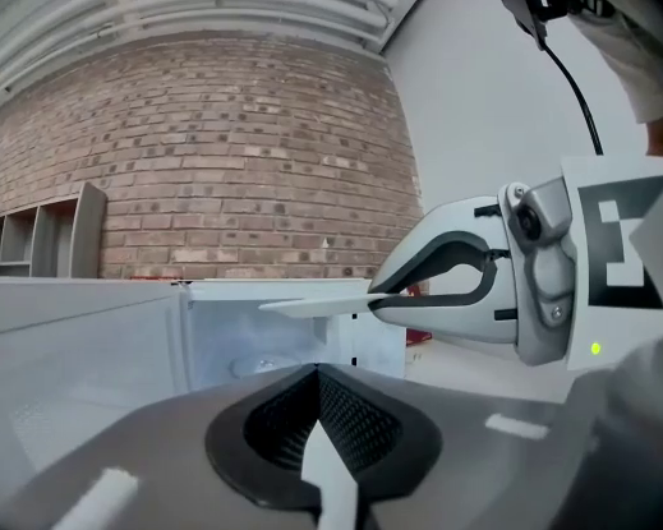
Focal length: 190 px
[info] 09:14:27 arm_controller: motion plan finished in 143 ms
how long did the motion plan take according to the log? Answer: the motion plan took 143 ms.
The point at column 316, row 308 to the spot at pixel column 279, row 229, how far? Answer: My estimate is 22.3 in.
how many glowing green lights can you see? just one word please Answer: one
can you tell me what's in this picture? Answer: a gripper is holding a thin white object in front of an open white box-like appliance, with a brick wall behind it and another gripper's jaws at the bottom.
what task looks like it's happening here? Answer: moving a thin white item at an open appliance
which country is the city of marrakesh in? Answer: morocco
